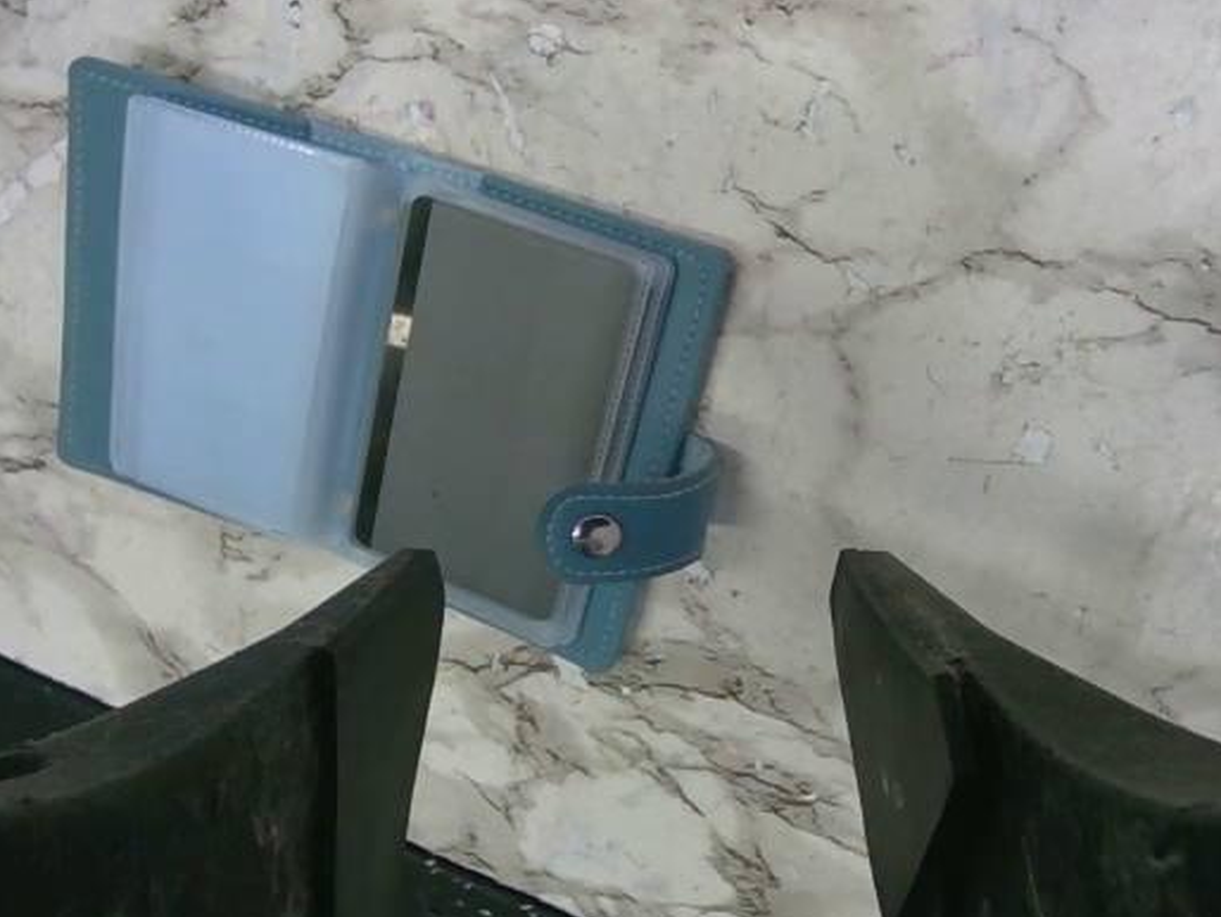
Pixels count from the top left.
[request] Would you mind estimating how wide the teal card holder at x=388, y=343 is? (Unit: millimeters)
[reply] 97 millimeters
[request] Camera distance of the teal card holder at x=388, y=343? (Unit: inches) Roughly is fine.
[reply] 9 inches
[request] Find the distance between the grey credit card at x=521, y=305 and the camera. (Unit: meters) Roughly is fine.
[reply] 0.22 meters
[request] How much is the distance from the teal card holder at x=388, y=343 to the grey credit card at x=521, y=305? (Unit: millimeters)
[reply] 34 millimeters
